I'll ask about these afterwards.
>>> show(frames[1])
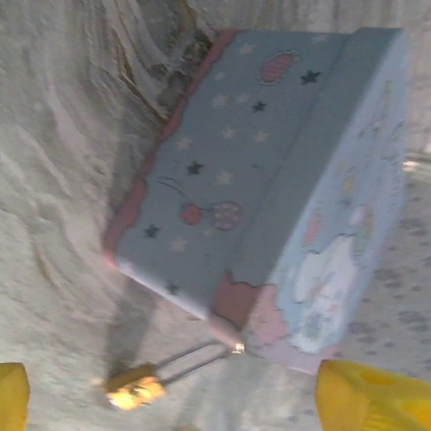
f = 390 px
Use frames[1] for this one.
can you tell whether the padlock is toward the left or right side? left
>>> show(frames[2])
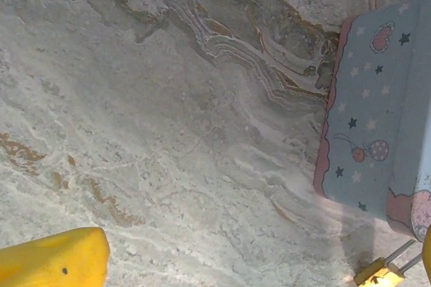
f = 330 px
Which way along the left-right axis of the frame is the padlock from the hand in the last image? right
